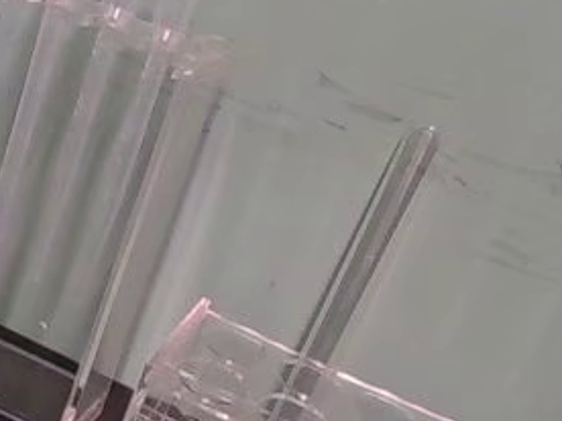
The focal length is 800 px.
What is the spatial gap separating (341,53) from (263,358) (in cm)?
14.7

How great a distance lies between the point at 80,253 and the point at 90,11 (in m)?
0.133

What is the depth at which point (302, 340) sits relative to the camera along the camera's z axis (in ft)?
1.254

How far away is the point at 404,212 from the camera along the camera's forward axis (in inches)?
14.11

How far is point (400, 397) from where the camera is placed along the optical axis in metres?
0.378

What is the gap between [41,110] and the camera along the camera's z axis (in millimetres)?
379

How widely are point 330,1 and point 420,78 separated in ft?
0.166

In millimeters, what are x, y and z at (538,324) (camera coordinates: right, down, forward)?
(114, 51, 357)

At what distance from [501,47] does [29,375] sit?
0.261 m

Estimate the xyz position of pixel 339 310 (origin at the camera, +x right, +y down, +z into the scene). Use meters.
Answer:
(0.027, 0.047, 0.374)

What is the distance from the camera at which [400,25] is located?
34.1 cm

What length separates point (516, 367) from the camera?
364 mm

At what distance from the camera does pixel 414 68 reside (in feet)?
1.128

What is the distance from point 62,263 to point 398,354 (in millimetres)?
171

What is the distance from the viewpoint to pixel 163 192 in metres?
0.375

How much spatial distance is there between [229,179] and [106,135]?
0.203ft

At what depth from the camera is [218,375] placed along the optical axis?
0.381m

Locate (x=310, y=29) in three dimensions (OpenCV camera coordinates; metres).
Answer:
(0.013, -0.078, 0.350)
